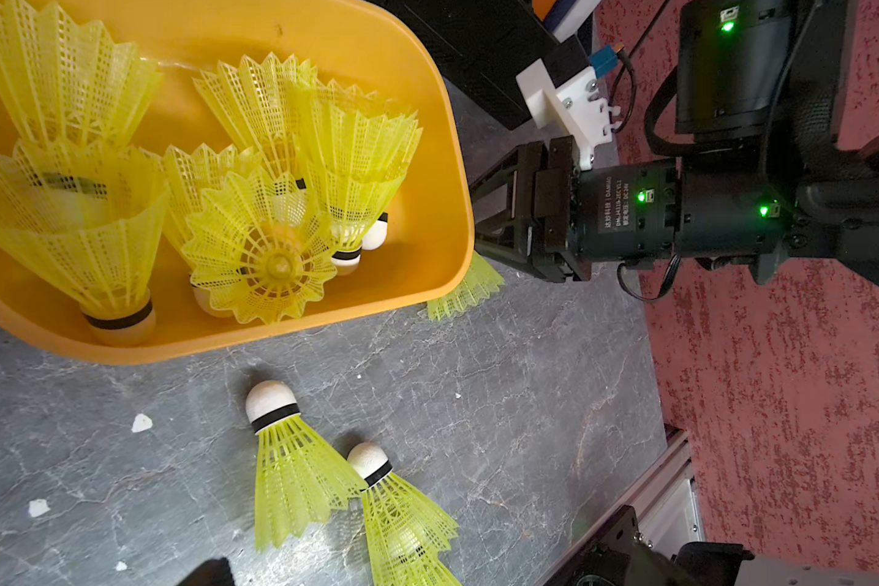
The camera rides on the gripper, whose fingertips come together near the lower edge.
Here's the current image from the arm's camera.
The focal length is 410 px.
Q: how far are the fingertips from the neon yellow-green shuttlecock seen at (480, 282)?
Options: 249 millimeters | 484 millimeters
249 millimeters
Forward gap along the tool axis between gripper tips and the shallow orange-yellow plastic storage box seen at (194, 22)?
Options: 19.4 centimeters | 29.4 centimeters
19.4 centimeters
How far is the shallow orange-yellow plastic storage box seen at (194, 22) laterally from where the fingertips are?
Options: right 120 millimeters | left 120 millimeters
left 120 millimeters
